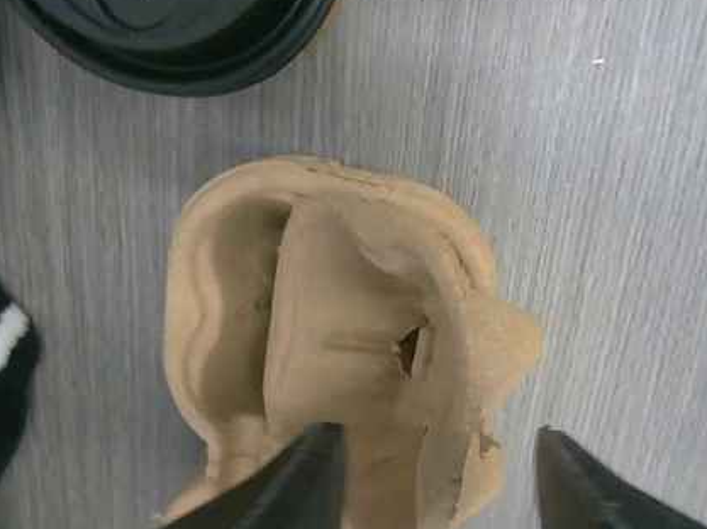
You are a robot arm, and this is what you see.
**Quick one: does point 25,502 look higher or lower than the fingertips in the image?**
In the image, point 25,502 appears lower than the fingertips.

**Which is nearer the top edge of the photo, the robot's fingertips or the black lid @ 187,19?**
The black lid @ 187,19 is nearer the top of the photo than the robot's fingertips.

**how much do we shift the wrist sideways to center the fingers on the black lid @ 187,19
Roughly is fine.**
About 56mm to the left, I think.

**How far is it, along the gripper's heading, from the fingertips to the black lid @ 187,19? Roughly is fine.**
Around 73mm forward.

